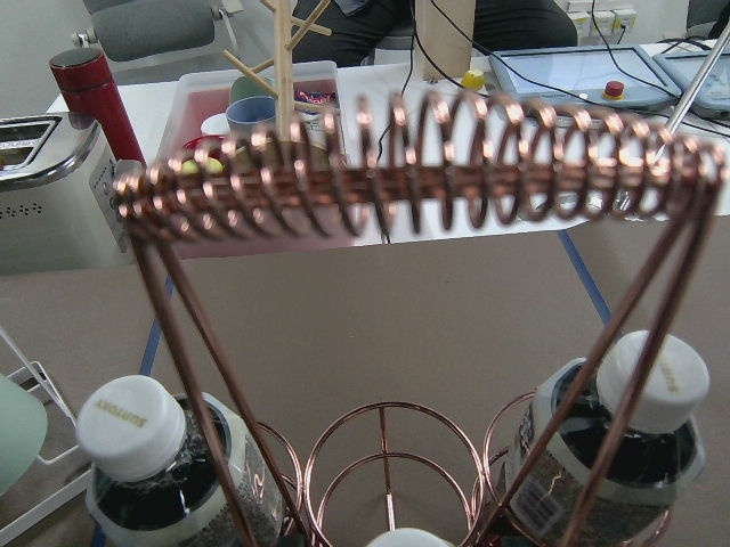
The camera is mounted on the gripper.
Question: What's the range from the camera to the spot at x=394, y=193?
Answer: around 7.9cm

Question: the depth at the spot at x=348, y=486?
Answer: around 36.6cm

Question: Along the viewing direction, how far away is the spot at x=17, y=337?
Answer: around 47.9cm

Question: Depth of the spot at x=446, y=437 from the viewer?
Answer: around 39.1cm

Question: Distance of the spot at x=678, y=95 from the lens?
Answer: around 89.8cm

